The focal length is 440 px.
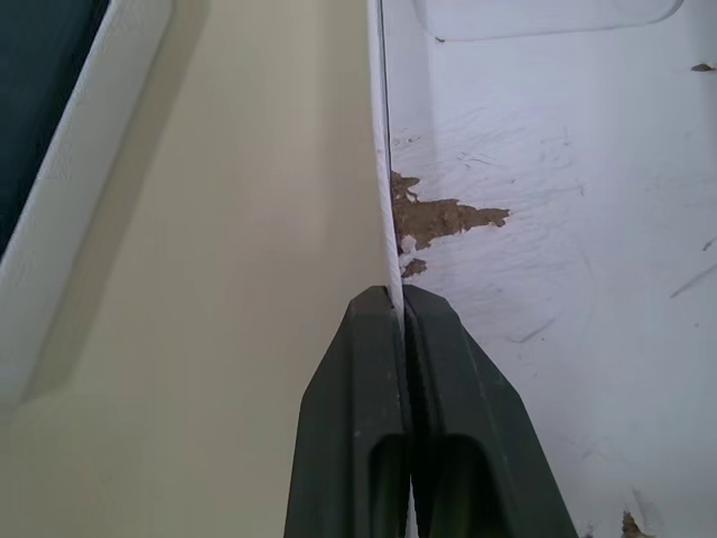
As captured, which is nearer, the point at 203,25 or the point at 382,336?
the point at 382,336

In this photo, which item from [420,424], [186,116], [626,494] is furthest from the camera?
[186,116]

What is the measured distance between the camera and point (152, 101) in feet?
0.433

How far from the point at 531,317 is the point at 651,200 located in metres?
0.044

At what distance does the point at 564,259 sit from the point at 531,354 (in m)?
0.025

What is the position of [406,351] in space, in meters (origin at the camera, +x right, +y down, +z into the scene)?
(0.009, 0.014, 0.074)

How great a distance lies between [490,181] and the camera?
0.115 metres

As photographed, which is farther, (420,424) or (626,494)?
(626,494)

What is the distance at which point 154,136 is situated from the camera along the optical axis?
131 millimetres

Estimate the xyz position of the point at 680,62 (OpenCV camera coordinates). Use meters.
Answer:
(0.088, -0.055, 0.118)

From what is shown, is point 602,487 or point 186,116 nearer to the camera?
point 602,487

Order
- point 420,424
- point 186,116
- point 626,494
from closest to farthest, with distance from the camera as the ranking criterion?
point 420,424, point 626,494, point 186,116

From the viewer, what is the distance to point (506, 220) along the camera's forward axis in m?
0.113

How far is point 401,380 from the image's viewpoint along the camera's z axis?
67mm

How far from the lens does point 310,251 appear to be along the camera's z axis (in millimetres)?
118

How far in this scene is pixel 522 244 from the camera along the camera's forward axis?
11.1cm

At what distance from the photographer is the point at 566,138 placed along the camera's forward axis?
116 millimetres

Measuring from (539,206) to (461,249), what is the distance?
23mm

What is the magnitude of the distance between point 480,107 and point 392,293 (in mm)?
65

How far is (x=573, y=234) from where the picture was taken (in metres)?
0.111

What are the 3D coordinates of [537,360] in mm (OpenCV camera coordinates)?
(43, 22, 104)

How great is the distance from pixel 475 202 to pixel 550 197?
0.019 meters

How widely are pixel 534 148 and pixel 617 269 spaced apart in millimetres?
37
